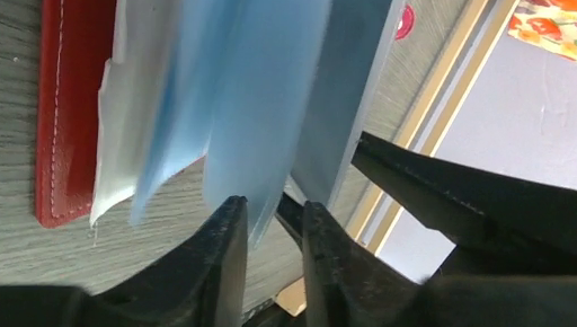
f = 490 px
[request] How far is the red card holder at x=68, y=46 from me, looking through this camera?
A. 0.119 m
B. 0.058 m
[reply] A. 0.119 m
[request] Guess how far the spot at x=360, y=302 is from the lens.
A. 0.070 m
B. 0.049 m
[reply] A. 0.070 m
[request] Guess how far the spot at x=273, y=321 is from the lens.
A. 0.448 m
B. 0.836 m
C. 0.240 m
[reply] A. 0.448 m
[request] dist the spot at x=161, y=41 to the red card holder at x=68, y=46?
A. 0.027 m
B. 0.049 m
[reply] A. 0.027 m
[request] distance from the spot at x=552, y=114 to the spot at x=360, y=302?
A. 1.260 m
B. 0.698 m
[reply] B. 0.698 m
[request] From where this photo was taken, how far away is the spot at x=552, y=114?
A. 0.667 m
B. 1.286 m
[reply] A. 0.667 m
